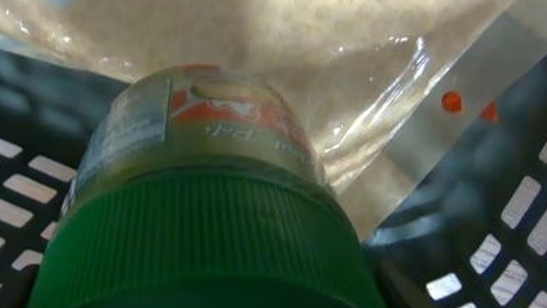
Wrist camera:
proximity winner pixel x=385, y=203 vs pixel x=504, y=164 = pixel x=385, y=203
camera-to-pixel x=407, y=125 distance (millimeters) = 183
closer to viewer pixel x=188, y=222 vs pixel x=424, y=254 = pixel x=188, y=222
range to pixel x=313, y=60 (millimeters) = 169
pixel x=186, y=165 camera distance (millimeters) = 75
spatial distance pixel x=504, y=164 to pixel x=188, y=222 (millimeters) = 229
